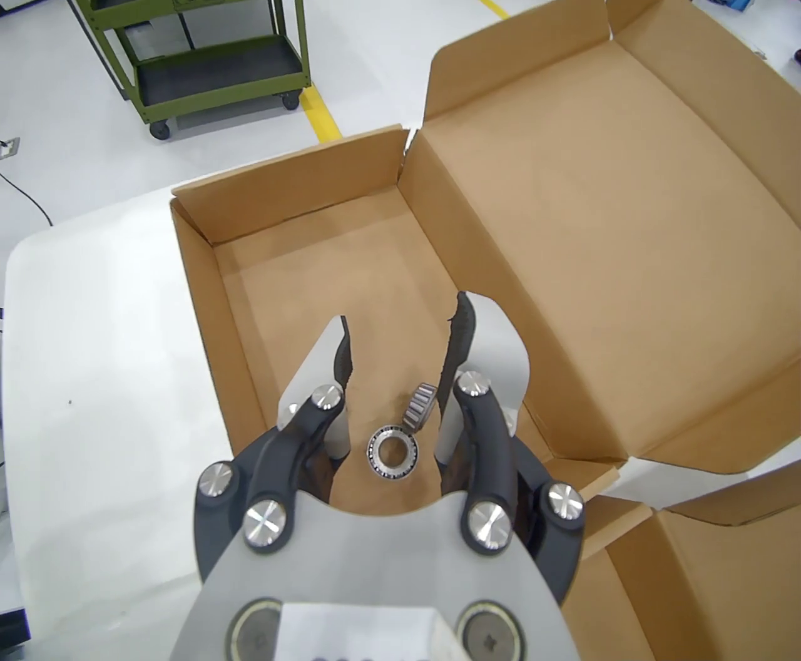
To fit around the small bearing seen at (390, 432), the fingers should spread 1.5 in.
As far as I can tell, the small bearing seen at (390, 432) is 8.6 in from the camera.
